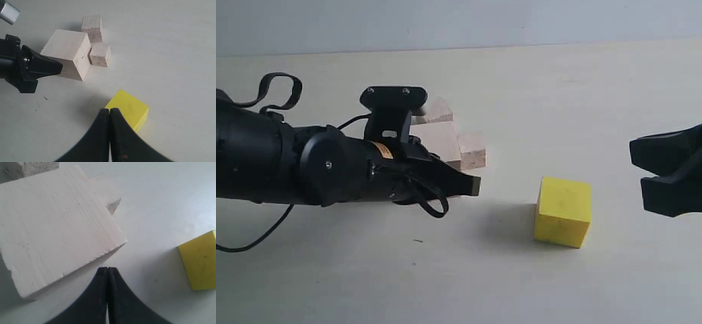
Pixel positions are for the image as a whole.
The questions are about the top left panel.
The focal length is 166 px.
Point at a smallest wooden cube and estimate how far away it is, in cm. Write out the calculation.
Location: (100, 54)
Edges: (98, 65), (102, 42)
Span in the image = √((102 − 98)² + (65 − 42)²) = 23 px
Physical span ≈ 5.6 cm
Depth = focal length × physical span ÷ span in the image = 166 × 5.6 ÷ 23 = 40.4 cm
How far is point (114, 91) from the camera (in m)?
0.37
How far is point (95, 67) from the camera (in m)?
0.41
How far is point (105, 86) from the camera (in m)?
0.38
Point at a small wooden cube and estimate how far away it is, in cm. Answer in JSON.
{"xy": [91, 27], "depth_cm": 41.9}
